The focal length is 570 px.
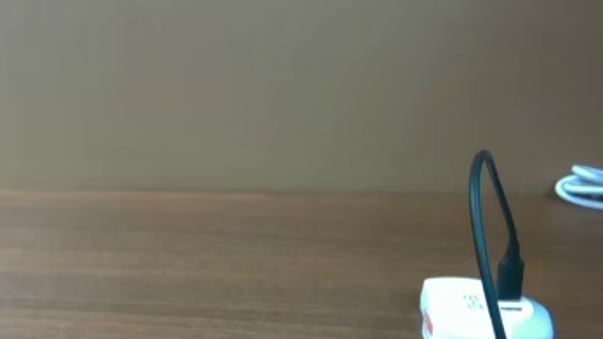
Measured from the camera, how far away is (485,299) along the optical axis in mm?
359

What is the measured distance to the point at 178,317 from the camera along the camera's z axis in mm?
418

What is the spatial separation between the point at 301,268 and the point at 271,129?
184 mm

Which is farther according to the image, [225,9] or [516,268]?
[225,9]

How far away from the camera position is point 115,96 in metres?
0.596

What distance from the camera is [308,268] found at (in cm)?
49.5

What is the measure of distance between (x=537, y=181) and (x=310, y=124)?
260mm

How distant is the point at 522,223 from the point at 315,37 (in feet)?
0.911

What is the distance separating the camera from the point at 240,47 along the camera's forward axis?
0.585m

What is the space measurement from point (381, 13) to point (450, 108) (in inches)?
4.97

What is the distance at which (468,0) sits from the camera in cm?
58.2

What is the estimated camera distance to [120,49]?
1.898 ft

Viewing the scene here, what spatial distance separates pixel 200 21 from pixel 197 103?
8.5cm

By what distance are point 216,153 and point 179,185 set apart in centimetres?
5.8

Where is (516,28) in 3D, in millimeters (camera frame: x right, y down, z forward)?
(208, -137, 595)

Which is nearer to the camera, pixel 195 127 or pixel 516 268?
pixel 516 268

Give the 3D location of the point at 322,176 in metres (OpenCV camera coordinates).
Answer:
(0.021, 0.008, 0.644)

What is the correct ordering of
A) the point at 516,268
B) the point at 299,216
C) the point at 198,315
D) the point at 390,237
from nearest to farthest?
1. the point at 516,268
2. the point at 198,315
3. the point at 390,237
4. the point at 299,216

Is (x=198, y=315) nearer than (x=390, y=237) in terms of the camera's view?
Yes

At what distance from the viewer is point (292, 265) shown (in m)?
0.500

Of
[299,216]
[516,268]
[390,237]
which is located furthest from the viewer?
[299,216]

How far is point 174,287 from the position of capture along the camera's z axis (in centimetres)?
45.4

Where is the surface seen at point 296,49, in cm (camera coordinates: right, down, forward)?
(-0.7, -12.2, 59.0)
